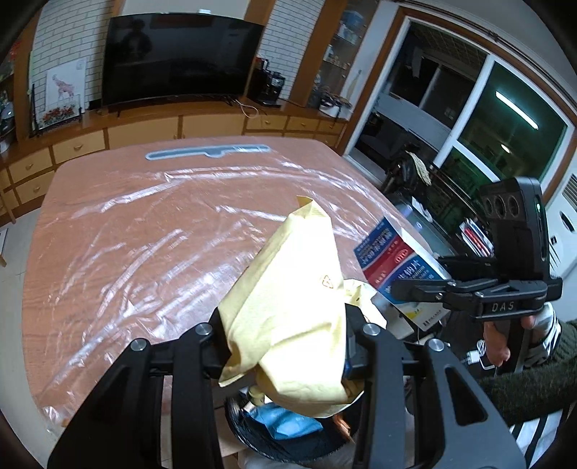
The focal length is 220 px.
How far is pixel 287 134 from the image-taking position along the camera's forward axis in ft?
6.906

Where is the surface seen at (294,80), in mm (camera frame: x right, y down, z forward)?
(100, -1839, 2166)

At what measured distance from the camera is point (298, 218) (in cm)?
10.1

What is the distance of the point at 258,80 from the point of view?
1681 millimetres

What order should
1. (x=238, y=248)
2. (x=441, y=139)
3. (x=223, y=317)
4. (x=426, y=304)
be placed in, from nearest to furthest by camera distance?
(x=223, y=317) < (x=426, y=304) < (x=238, y=248) < (x=441, y=139)

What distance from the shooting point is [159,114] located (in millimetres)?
1205

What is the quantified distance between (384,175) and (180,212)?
3.017 meters

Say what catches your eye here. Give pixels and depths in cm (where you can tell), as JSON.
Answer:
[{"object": "table", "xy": [162, 235], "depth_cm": 23.6}, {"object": "yellow padded envelope", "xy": [289, 289], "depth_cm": 7.9}, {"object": "TV", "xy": [180, 58]}, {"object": "box", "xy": [393, 260], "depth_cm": 16.6}, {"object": "dark round bin", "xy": [289, 444]}, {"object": "grey-blue strip", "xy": [209, 152], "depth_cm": 39.3}]

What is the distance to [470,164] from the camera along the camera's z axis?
161.8 cm

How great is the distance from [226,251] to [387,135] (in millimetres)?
3623

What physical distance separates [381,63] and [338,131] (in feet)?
3.552

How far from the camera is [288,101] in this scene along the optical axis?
88.98 inches

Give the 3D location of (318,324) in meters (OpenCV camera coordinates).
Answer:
(0.011, 0.031, 0.073)

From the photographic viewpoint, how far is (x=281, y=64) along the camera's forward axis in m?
1.899

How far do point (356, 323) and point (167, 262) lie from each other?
0.206 metres

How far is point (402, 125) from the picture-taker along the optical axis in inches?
118.63

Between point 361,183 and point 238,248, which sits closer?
point 238,248

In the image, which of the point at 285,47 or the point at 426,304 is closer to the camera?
the point at 426,304
